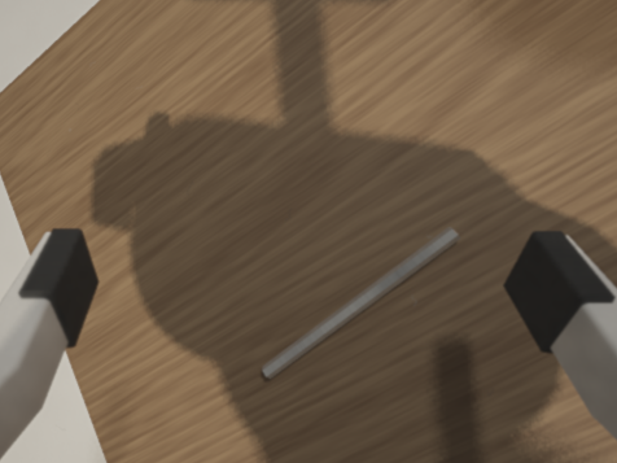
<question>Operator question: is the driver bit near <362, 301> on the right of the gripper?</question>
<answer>yes</answer>
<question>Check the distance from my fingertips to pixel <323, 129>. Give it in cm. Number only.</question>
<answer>6.8</answer>
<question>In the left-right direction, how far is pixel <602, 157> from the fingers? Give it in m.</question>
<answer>right 0.082</answer>
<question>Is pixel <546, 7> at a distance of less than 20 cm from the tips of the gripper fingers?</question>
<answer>yes</answer>
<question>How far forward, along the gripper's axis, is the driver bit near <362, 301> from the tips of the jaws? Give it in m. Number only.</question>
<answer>0.020</answer>
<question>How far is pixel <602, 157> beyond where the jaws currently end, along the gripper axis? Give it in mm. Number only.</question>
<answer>36</answer>
